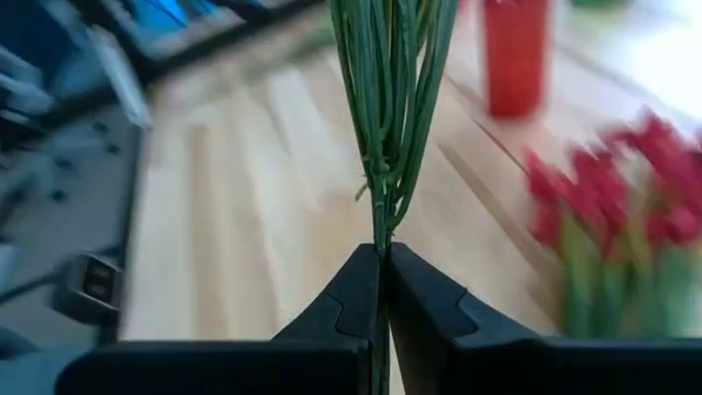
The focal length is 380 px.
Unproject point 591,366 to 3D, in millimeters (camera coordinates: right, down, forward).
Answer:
(22, 15, 34)

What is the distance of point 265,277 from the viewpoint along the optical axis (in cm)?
31.8

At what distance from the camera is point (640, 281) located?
202mm

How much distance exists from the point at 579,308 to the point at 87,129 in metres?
0.748

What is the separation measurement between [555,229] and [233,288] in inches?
9.86

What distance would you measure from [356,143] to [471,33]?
213 mm

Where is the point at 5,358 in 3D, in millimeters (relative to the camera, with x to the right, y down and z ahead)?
(-312, 145, 343)

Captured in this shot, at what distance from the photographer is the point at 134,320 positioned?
1.079 feet

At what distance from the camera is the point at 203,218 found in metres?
0.389

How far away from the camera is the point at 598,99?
0.332 m

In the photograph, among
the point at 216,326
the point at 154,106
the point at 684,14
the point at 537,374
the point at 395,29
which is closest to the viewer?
the point at 537,374

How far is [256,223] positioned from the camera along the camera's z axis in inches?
14.26

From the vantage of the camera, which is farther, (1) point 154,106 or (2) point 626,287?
(1) point 154,106

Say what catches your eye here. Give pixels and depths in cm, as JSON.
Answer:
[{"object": "red vase", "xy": [513, 49], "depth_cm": 29.3}]

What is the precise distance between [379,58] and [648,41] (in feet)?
1.327

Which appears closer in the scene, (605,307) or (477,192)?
(605,307)

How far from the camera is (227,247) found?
353 millimetres

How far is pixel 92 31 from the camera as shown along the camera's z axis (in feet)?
1.819
